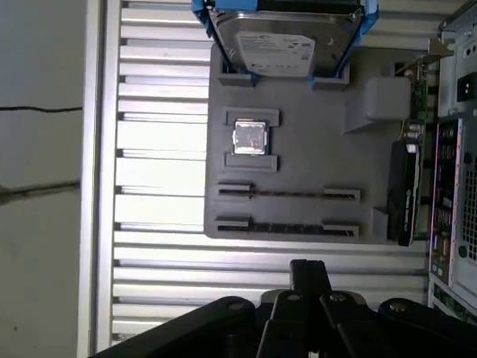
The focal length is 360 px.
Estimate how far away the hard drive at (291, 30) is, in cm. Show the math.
Real size: about 11.0 cm
Endpoints: (203, 24), (361, 36)
Apparent size = sqrt((361 - 203)^2 + (36 - 24)^2) = 158 px
Depth = focal length * real size / apparent size = 360 * 11.0 / 158 = 25.1 cm
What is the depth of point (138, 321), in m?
0.380
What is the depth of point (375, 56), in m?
0.372
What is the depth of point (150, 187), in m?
0.378
